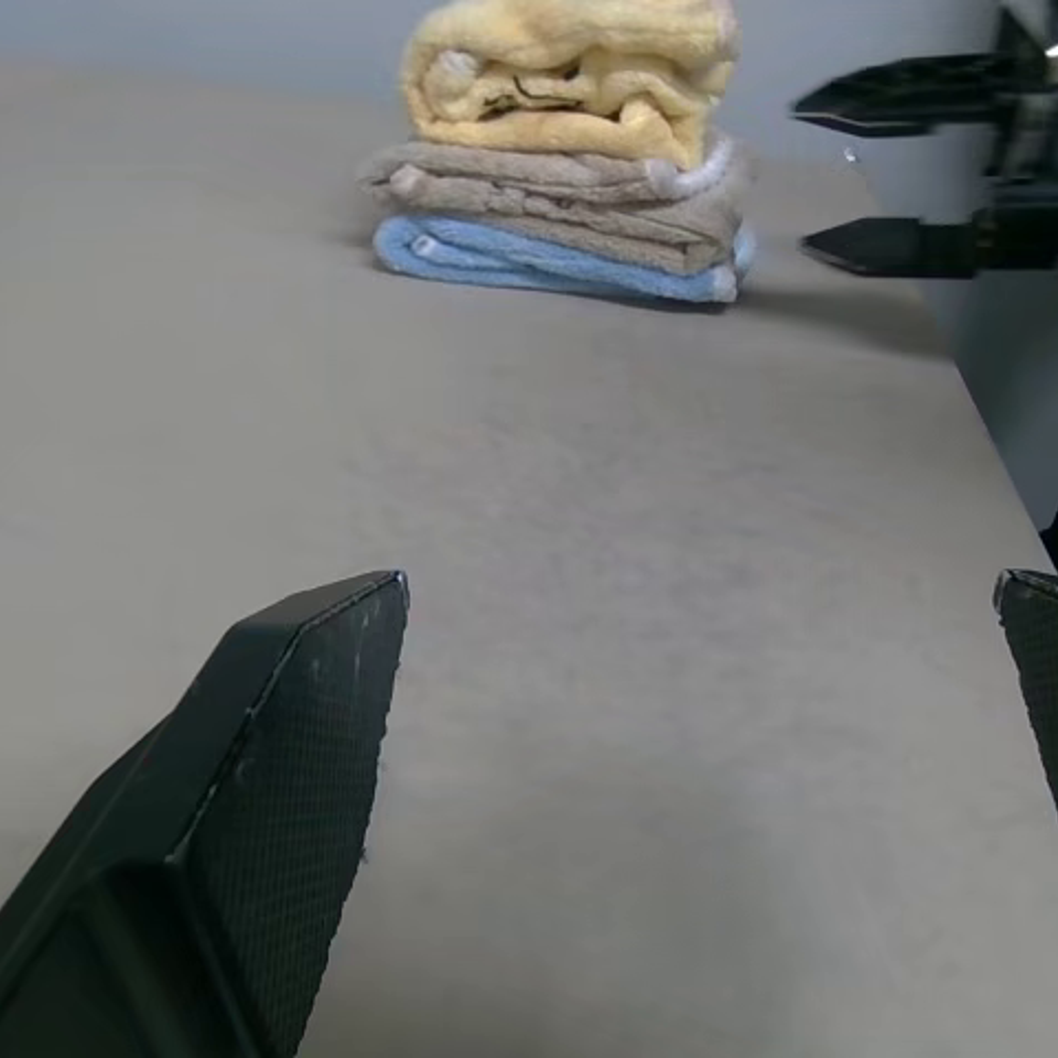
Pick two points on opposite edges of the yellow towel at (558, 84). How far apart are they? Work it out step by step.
True size ≈ 14.1 cm
Opposite edges: (404, 84), (726, 84)
Size in pixels = 726 - 404 = 322 px
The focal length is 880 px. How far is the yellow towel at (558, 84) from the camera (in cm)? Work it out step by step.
Depth = focal length × true size / size in pixels = 880 × 14.1 / 322 = 38.5 cm
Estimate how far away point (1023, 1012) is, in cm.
15.1
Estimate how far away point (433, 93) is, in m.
0.370
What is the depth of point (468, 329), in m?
0.348
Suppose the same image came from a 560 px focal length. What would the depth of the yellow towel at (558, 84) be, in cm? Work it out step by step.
Depth = focal length × true size / size in pixels = 560 × 14.1 / 322 = 24.5 cm
